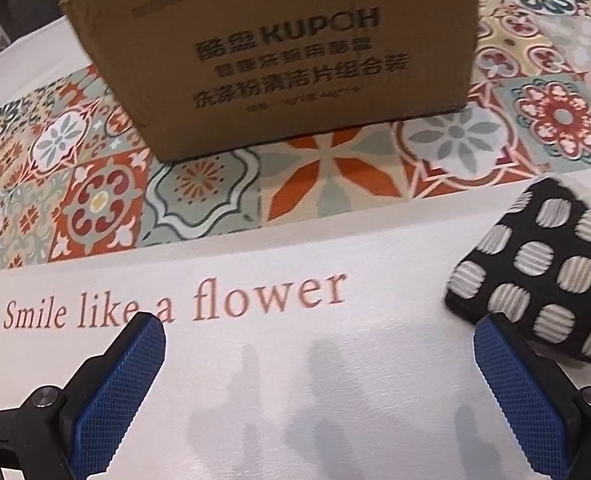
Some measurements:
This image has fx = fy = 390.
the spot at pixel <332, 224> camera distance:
23.2 cm
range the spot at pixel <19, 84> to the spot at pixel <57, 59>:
8.6 cm
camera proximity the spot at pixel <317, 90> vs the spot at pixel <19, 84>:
the spot at pixel <317, 90>
